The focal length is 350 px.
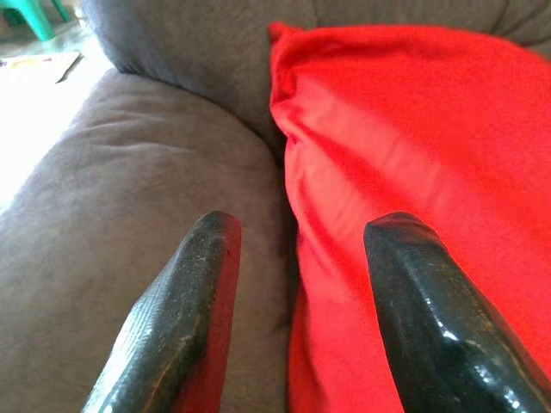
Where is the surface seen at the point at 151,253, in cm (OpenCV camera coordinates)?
(-9.5, 3.7, 26.4)

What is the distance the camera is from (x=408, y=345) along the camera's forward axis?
0.225 feet

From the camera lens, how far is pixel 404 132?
329 mm

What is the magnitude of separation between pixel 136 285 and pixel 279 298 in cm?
12.5

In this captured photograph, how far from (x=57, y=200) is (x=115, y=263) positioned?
0.322 ft

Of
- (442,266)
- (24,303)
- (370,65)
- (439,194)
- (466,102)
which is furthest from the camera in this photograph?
(370,65)

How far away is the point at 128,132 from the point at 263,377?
0.919 feet

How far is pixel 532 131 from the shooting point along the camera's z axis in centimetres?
32.9

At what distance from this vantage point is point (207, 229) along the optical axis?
8.4 centimetres

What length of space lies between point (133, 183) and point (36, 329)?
0.141 metres

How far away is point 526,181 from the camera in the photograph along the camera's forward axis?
0.284m

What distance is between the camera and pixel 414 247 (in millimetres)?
74

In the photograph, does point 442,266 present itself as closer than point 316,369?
Yes

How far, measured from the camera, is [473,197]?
0.899 feet

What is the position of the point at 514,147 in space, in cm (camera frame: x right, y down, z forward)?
(21.2, -5.1, 31.3)

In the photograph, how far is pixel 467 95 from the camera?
369 mm

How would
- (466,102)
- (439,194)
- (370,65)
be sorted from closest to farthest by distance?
(439,194) < (466,102) < (370,65)

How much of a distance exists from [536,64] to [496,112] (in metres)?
0.137

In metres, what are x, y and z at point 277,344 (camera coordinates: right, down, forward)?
(0.000, 0.111, 0.277)

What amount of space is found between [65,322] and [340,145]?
26.0 cm

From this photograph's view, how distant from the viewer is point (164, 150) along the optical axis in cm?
36.0

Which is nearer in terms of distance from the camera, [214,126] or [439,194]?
[439,194]

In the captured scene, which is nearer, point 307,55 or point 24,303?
point 24,303
